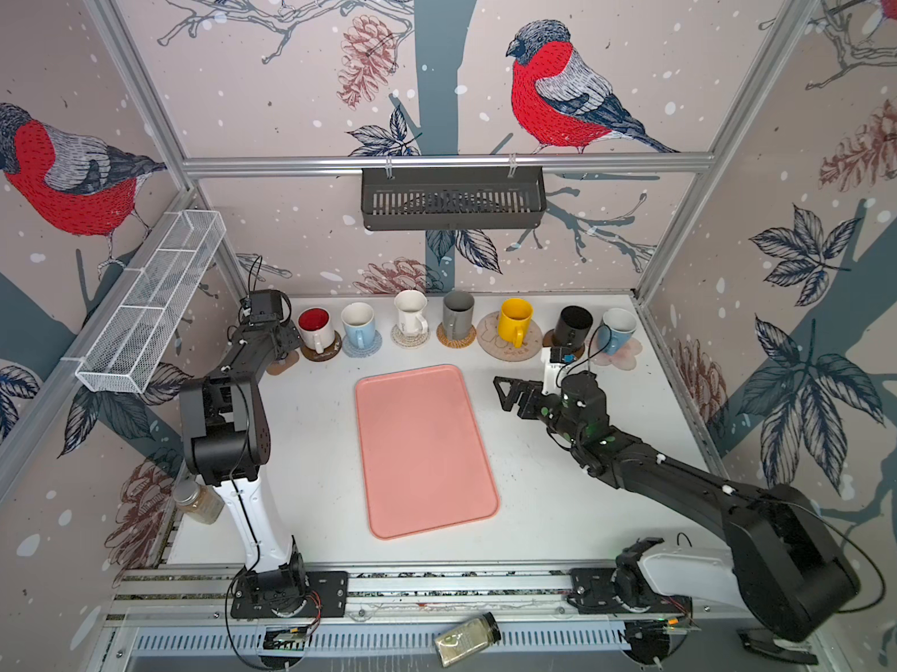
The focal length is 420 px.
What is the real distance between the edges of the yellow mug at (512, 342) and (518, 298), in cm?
12.3
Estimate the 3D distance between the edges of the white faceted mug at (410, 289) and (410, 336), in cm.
12.2
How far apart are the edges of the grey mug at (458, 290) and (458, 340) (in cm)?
13.0
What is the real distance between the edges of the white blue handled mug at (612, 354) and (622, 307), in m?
0.13
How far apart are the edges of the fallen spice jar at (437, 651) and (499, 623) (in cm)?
10.7
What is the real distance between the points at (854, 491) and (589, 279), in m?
0.73
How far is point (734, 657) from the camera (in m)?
0.69
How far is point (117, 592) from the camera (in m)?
0.76
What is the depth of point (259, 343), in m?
0.68
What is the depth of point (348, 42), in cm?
79.9
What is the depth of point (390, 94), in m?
0.87
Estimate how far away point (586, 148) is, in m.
0.95
